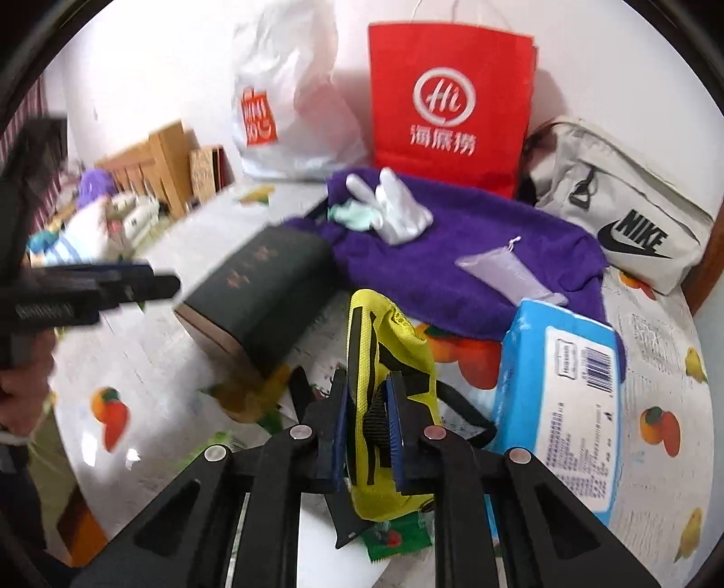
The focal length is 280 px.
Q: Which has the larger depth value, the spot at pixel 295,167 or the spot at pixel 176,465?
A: the spot at pixel 295,167
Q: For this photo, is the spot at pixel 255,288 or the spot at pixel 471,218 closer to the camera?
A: the spot at pixel 255,288
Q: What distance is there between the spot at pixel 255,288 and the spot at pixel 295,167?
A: about 307 mm
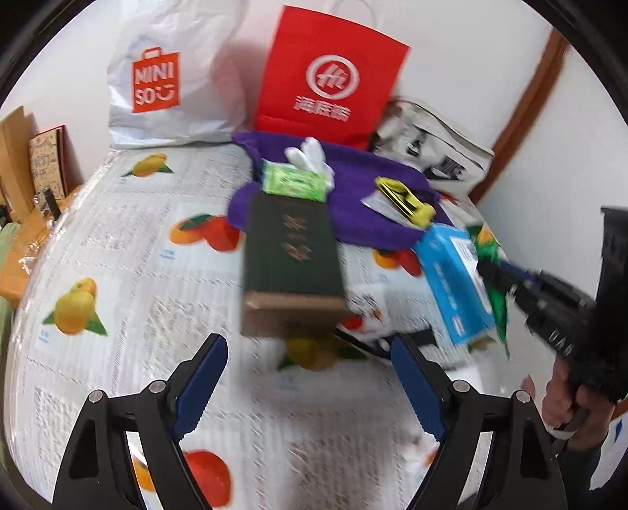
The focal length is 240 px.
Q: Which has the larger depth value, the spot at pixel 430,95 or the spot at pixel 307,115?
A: the spot at pixel 430,95
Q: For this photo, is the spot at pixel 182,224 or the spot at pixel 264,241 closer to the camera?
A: the spot at pixel 264,241
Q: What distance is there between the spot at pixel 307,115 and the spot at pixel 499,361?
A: about 522 mm
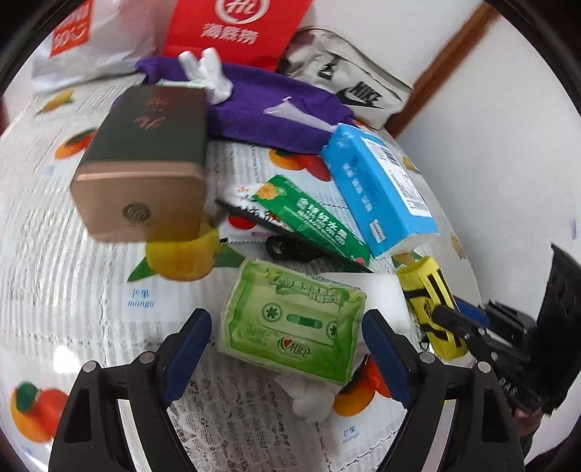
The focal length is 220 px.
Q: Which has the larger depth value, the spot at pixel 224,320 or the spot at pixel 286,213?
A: the spot at pixel 286,213
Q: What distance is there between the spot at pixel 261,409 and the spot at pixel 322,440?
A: about 53 mm
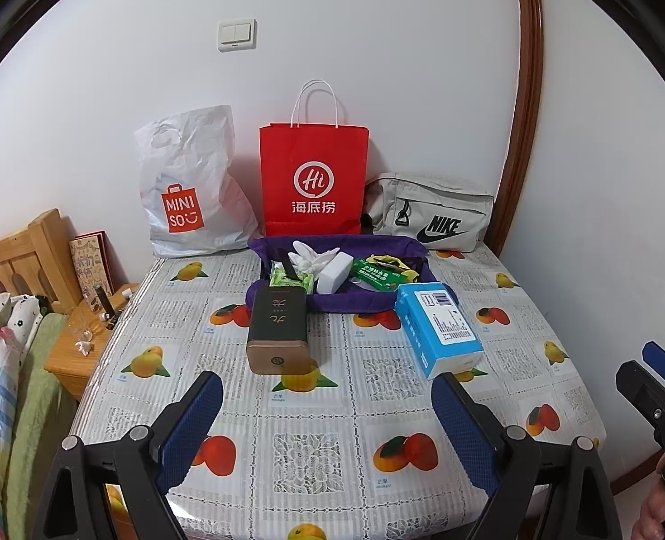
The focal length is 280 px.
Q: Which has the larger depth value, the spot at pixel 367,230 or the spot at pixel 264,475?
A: the spot at pixel 367,230
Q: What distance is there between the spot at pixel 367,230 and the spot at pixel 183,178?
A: about 486 mm
